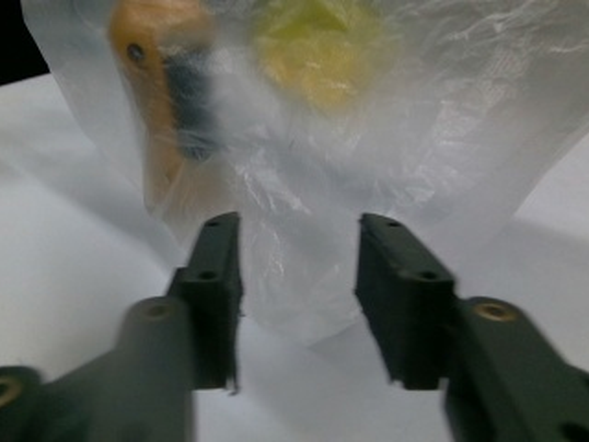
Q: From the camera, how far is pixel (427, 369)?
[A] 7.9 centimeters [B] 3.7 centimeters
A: [A] 7.9 centimeters
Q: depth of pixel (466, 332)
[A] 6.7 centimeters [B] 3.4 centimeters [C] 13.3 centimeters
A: [A] 6.7 centimeters
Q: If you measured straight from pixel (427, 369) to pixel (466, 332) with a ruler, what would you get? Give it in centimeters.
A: 1.6 centimeters
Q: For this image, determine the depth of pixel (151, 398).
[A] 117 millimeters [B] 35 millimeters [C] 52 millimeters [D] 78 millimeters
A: [C] 52 millimeters
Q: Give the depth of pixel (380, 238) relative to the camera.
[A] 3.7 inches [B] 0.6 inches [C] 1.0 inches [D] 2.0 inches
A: [A] 3.7 inches
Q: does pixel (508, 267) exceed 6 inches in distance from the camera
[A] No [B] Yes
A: [B] Yes
